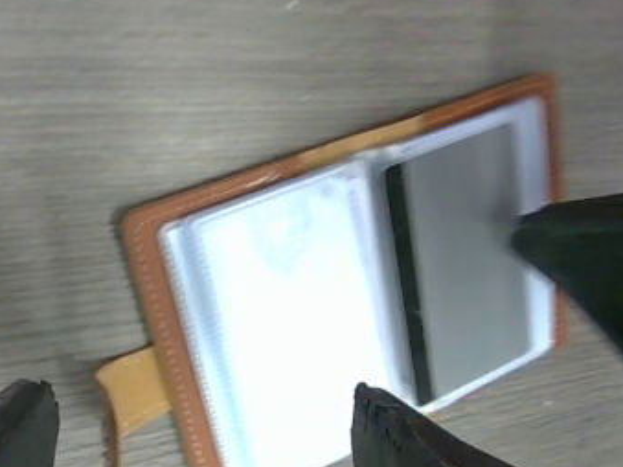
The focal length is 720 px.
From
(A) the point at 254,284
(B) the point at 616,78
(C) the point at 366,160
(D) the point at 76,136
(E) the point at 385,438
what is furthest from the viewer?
(B) the point at 616,78

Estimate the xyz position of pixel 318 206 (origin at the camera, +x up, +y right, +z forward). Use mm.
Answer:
(7, 2, 215)

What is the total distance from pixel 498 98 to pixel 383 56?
0.047m

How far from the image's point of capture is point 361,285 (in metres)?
0.228

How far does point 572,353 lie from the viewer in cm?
30.2

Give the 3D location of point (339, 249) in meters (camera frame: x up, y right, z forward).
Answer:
(-0.005, 0.008, 0.221)

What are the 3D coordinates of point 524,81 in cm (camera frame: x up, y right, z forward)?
(5.0, 7.1, 26.0)

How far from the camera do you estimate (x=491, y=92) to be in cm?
25.2

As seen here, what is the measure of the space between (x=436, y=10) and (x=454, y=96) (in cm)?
2.8

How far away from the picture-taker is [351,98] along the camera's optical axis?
226 mm

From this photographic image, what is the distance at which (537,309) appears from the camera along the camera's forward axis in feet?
0.891

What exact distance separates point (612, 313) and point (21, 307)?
17.2 cm

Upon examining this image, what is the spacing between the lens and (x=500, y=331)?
0.263m

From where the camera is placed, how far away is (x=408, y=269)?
23.7 centimetres

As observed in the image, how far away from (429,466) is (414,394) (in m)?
0.154

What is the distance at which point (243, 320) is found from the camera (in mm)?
208

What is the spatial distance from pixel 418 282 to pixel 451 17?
0.083 m

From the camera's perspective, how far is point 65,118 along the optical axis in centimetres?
18.2

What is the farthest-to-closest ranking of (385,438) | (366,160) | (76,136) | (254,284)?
(366,160) > (254,284) > (76,136) > (385,438)

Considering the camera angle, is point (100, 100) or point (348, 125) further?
point (348, 125)

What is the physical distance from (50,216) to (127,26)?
5.3 centimetres

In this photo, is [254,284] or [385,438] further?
[254,284]

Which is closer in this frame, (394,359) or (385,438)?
(385,438)
